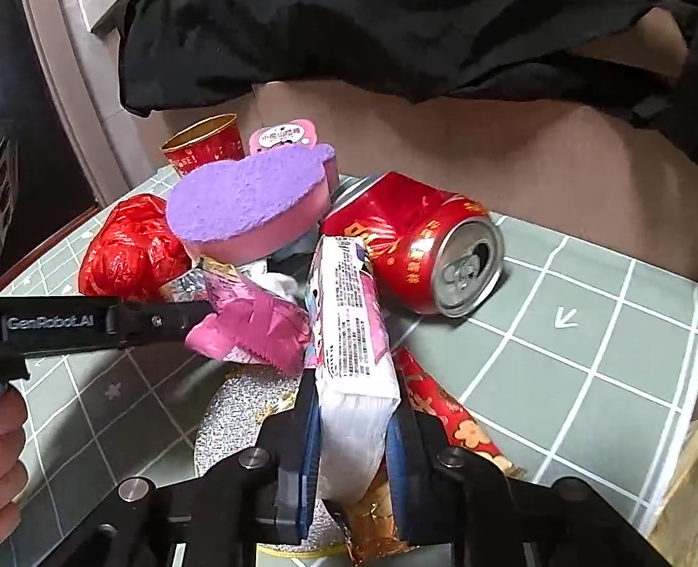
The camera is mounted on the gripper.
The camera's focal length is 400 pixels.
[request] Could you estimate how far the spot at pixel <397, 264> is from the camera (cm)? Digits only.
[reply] 19.1
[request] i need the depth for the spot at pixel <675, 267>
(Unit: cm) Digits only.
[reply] 18.7
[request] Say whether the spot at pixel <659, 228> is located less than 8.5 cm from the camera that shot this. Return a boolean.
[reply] false
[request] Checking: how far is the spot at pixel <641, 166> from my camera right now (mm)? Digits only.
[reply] 174
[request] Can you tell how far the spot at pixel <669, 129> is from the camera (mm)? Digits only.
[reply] 130
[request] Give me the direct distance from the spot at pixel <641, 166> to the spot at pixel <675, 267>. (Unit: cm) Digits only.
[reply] 7.0
